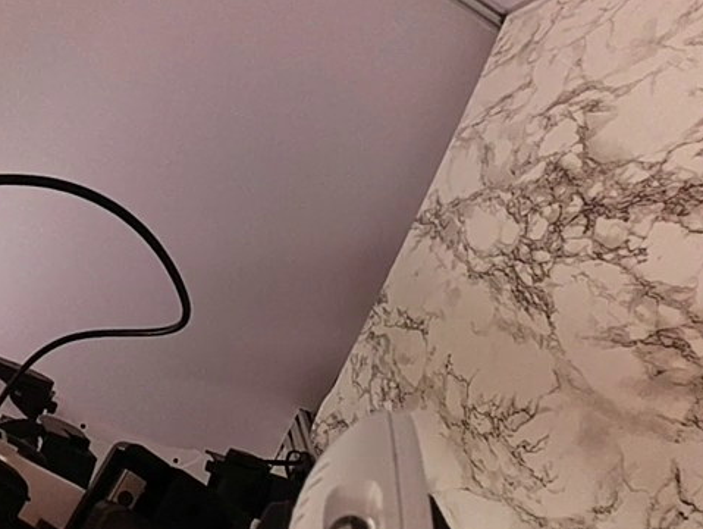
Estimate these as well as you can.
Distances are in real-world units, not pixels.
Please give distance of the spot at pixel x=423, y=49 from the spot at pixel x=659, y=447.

27.2 inches

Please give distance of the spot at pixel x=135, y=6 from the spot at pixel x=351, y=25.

13.1 inches

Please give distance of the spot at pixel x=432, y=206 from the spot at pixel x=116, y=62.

19.7 inches

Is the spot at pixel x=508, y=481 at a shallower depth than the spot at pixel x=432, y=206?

yes

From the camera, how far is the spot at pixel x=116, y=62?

25.4 inches

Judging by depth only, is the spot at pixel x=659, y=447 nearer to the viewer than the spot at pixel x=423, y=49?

yes

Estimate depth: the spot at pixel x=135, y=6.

25.2 inches

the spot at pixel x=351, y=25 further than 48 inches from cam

no

